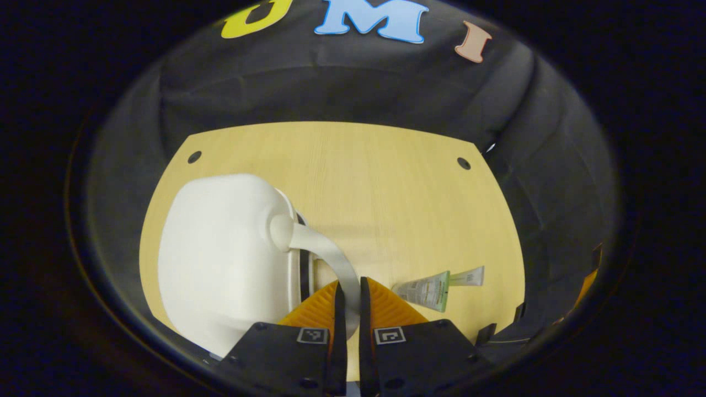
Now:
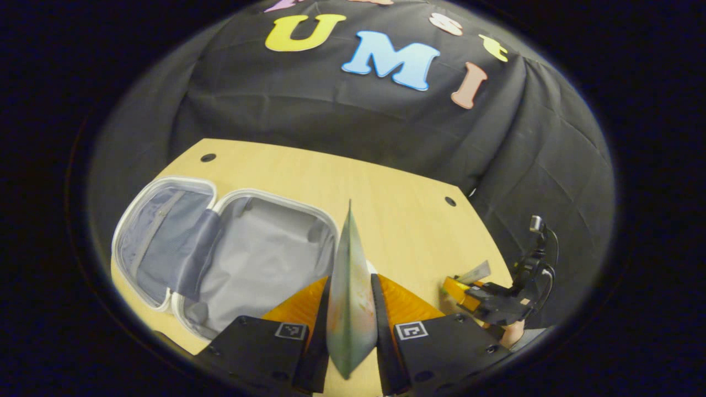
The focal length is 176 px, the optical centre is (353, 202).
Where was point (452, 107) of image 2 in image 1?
[458, 59]
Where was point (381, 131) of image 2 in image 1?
[378, 87]
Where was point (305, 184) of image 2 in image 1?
[292, 166]
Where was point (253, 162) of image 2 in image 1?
[238, 151]
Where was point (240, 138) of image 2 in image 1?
[228, 122]
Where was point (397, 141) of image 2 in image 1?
[398, 96]
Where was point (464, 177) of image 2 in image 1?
[481, 132]
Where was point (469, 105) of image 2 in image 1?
[477, 59]
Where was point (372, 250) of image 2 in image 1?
[364, 237]
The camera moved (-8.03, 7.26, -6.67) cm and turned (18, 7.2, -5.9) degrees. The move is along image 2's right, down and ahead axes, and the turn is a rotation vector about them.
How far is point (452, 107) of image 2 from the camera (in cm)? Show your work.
In image 1: (458, 59)
Lens distortion: too large to triangulate
Estimated depth ≈ 72.7 cm
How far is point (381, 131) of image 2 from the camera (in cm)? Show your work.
In image 1: (378, 87)
Lens distortion: too large to triangulate
Estimated depth ≈ 84.5 cm
